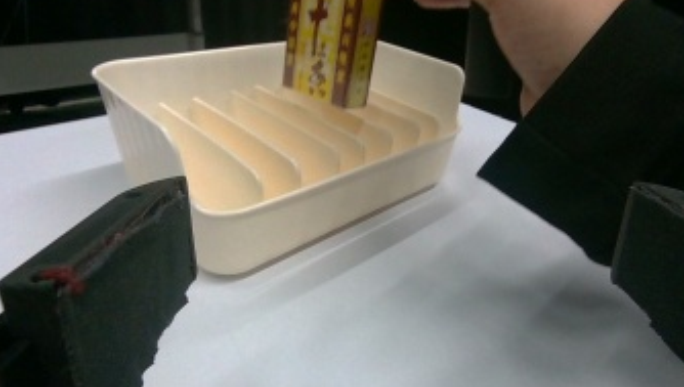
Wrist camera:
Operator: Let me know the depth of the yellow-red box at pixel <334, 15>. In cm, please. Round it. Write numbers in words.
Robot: Twenty-seven centimetres
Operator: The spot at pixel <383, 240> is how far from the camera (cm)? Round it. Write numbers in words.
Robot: Thirty centimetres
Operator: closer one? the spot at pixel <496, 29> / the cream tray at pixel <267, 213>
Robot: The spot at pixel <496, 29>
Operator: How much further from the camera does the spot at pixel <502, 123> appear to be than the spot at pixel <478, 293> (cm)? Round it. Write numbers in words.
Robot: Twenty-four centimetres
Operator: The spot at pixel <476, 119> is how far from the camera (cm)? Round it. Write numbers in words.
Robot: Fifty-one centimetres
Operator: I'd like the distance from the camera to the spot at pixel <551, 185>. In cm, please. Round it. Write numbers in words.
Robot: Eighteen centimetres
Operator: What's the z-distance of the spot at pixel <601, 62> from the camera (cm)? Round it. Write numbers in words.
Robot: Sixteen centimetres
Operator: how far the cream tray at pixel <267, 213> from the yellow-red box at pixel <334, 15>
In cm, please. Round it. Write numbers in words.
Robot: Thirteen centimetres
